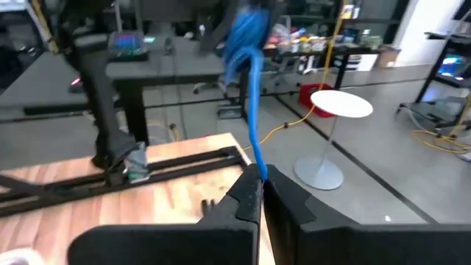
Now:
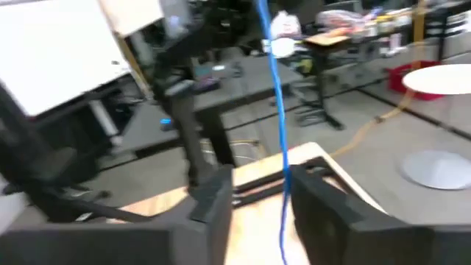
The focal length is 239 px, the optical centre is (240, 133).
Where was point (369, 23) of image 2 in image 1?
[294, 40]
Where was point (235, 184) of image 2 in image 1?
[148, 161]
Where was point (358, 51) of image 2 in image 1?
[281, 62]
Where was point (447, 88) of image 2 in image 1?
[337, 110]
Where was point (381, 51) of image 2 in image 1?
[298, 67]
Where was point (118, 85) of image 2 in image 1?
[3, 22]
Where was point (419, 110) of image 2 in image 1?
[316, 124]
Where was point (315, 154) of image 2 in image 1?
[230, 144]
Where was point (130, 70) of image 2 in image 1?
[27, 6]
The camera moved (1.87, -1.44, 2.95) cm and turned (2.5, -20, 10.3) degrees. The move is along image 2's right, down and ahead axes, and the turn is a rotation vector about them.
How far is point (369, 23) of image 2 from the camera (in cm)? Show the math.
Match in image 1: (294, 40)
Lens distortion: small
Corrected for the turn = (294, 40) rotated by (-2.5, 20, -10.3) degrees = (371, 22)
Disparity in x = 371 - 369 = 2 px, too small to triangulate
Depth by eye ~ 192.1 cm
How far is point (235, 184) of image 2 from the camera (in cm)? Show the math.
Match in image 1: (148, 161)
Lens distortion: small
Corrected for the turn = (148, 161) rotated by (-2.5, 20, -10.3) degrees = (242, 177)
Disparity in x = 242 - 235 = 7 px, too small to triangulate
Depth by eye ~ 76.7 cm
